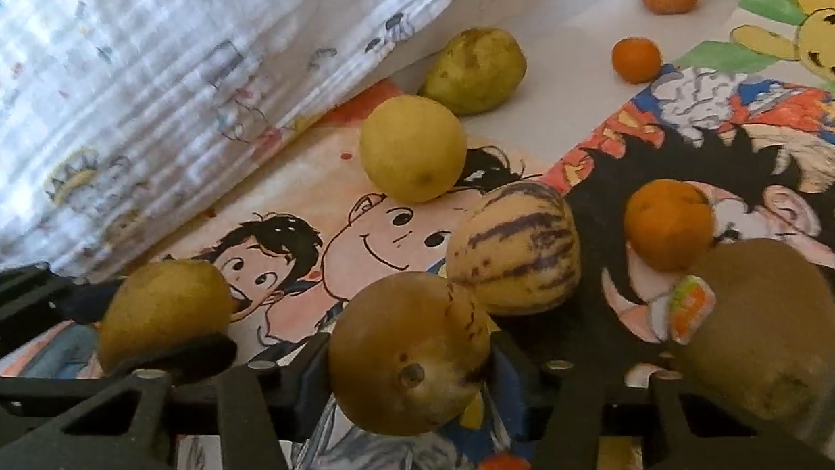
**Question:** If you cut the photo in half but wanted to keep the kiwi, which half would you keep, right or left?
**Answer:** right

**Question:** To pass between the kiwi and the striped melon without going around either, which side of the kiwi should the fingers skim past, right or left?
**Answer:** left

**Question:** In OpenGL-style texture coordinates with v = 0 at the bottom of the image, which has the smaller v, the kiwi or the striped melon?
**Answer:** the kiwi

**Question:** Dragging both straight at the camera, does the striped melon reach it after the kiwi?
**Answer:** yes

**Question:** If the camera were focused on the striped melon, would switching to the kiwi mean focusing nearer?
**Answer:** yes

